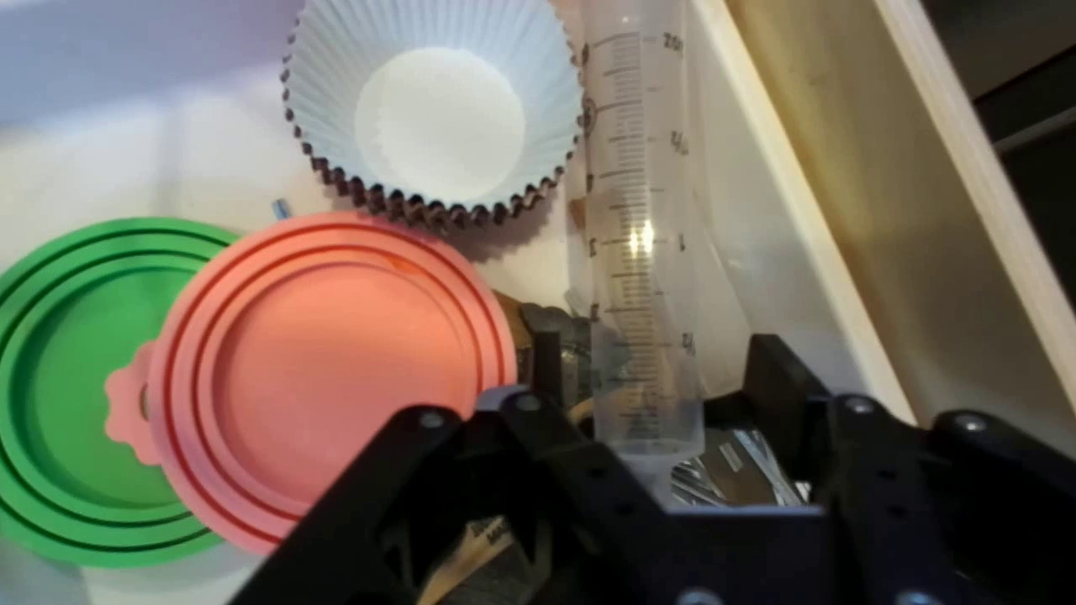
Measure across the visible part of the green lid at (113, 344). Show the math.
Actual span ~ 8.9 cm
Endpoints: (101, 567), (121, 220)
Span in pixels = sqrt((121 - 101)**2 + (567 - 220)**2) = 348 px
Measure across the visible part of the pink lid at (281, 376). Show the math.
Actual span ~ 9.4 cm
Endpoints: (152, 465), (462, 255)
Span in pixels = sqrt((462 - 152)**2 + (465 - 255)**2) = 374 px
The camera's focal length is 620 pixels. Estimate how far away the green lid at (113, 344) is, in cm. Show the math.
Distance from the camera = focal length * actual span / span in pixels = 620 * 8.9 / 348 = 15.9 cm
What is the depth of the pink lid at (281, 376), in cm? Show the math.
Distance from the camera = focal length * actual span / span in pixels = 620 * 9.4 / 374 = 15.6 cm
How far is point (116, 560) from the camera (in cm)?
15.2
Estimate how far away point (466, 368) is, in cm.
16.9
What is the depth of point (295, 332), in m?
0.17
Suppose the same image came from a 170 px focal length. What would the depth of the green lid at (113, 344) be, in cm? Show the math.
Distance from the camera = focal length * actual span / span in pixels = 170 * 8.9 / 348 = 4.3 cm
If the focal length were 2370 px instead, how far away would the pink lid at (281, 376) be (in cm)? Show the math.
Distance from the camera = focal length * actual span / span in pixels = 2370 * 9.4 / 374 = 59.6 cm
